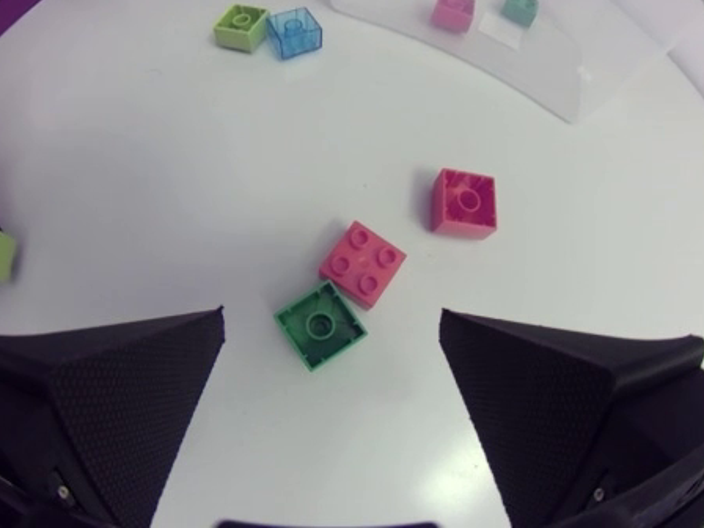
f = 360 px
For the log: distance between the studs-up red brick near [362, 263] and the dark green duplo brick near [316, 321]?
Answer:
That's roughly 0.036 m.
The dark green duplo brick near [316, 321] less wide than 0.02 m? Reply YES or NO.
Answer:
NO.
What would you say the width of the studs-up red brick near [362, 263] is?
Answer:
Close to 0.031 m.
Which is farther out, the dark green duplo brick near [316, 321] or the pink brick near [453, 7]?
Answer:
The pink brick lies farther out.
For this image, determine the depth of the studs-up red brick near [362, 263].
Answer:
Roughly 0.173 m.
